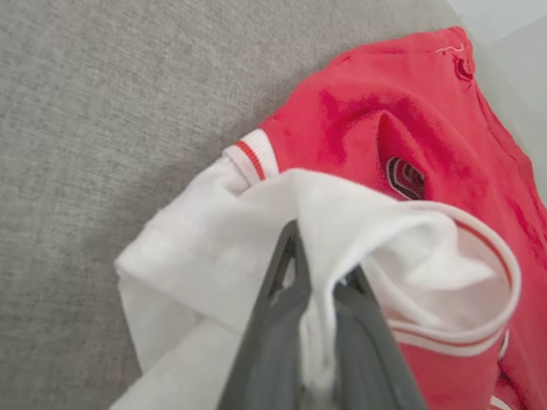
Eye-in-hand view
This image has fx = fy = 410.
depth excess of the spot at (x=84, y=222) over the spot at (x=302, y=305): 39 millimetres
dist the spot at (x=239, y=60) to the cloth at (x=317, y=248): 95 millimetres
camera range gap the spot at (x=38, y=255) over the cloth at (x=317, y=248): 24 millimetres
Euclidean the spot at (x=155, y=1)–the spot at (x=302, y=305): 111 millimetres
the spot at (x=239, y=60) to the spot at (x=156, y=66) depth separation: 20 millimetres
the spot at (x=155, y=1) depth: 133 millimetres
